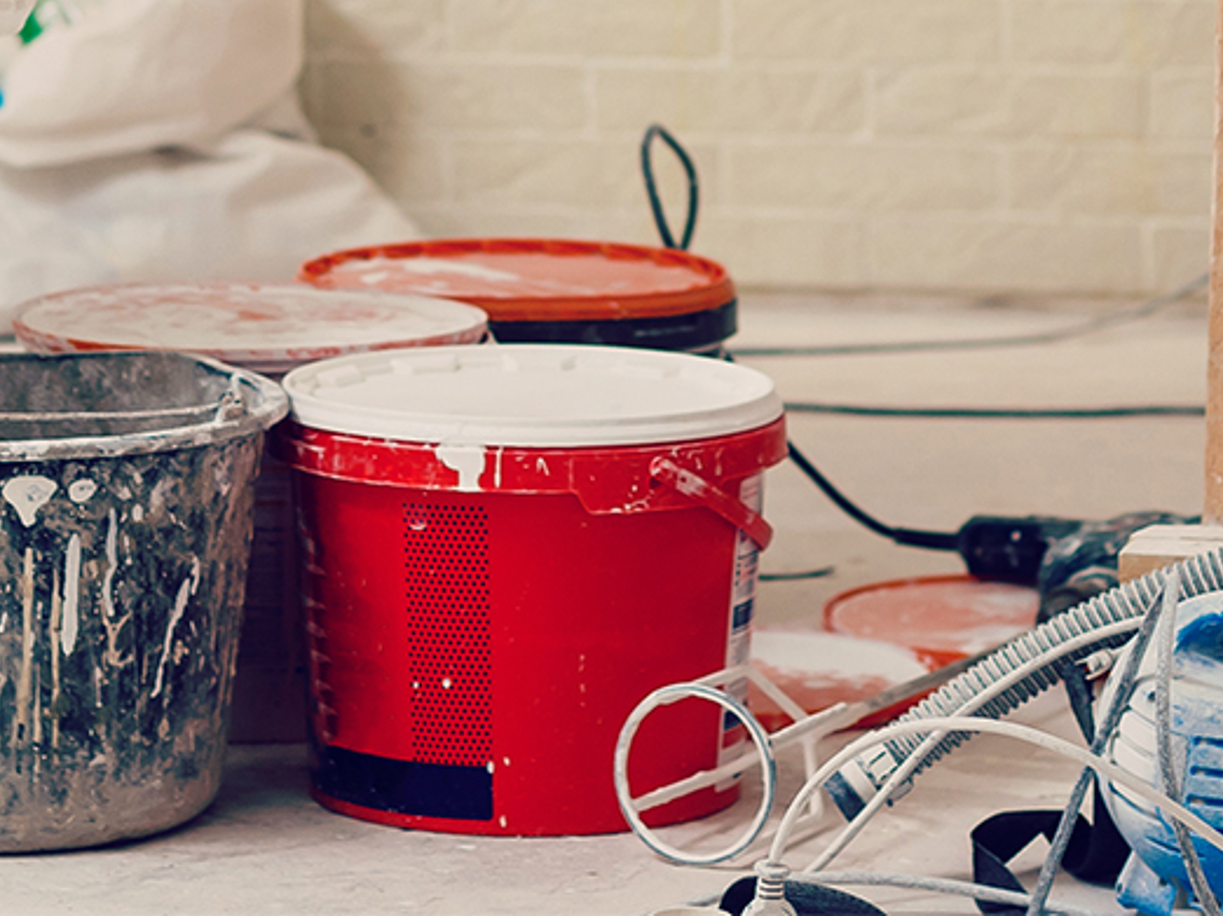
how far is it the grey bucket with paint splatters at 3,586 to the spot at pixel 582,673
Answer in feet. A rough figure will do. Digits only. 1
In the actual world, the spot at pixel 31,572 is how far from the white bucket lid at 533,397? Answer in feet. A rough figure will do. Digits only. 1
In this picture, how far from the camera is the white bucket lid at 533,397? Answer in feet. A rough figure will do. Digits only. 6
What's the distance from my viewpoint to the spot at pixel 31,572? Answer in feet. A rough figure will do. Digits only. 5
